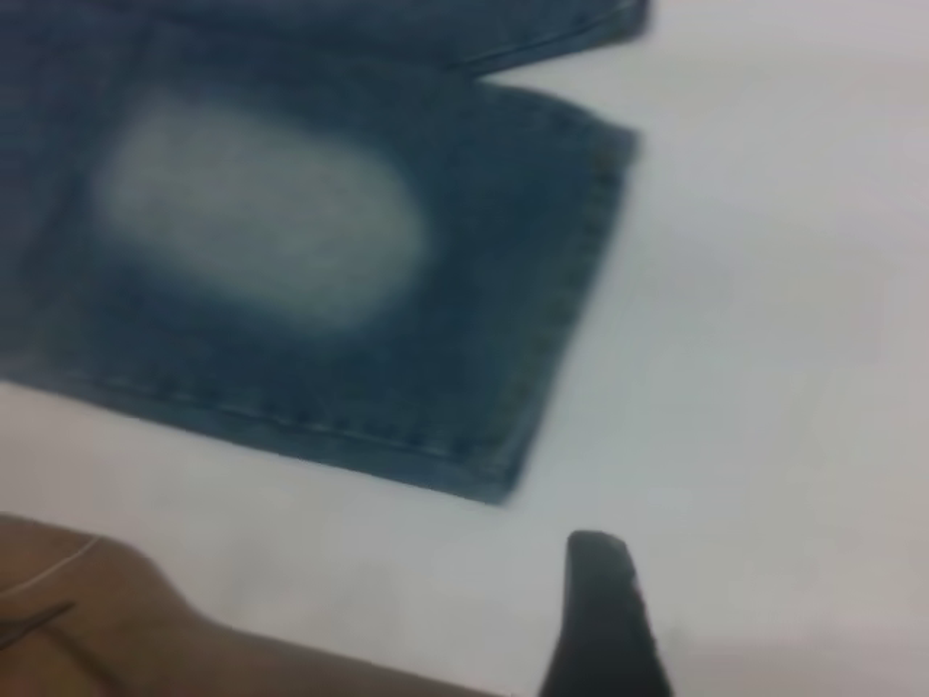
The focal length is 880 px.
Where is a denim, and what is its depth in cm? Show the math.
Pixel: (285, 247)
Edge pixels: (235, 441), (326, 51)
Size in pixels = sqrt((326 - 235)^2 + (441 - 51)^2) = 400 px
Physical size: about 20.9 cm
Depth = focal length * physical size / size in pixels = 880 * 20.9 / 400 = 46.0 cm
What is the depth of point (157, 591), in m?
0.399
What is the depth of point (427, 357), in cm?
41.0
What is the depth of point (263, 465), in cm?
40.9
